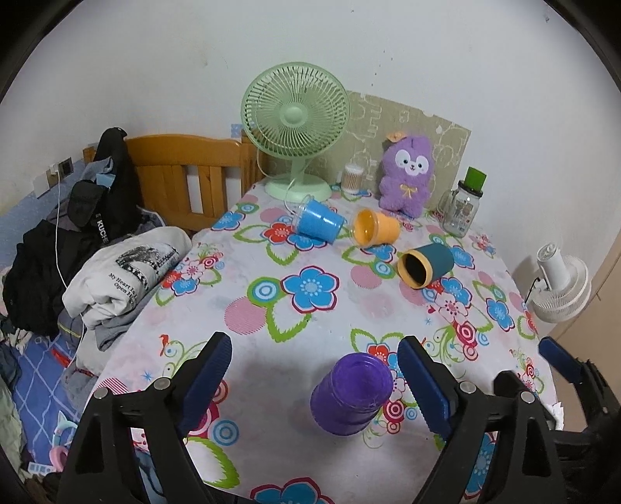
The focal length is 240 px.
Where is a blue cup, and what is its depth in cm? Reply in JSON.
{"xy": [315, 221], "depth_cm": 41.2}
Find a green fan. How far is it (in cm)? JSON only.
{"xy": [296, 106], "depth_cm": 36.8}
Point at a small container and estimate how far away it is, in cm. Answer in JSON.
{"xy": [352, 177], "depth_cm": 60.9}
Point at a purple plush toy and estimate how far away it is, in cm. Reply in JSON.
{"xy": [406, 161], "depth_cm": 52.4}
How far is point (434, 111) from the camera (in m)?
0.477
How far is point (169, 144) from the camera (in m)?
0.612
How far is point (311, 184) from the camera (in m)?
0.596
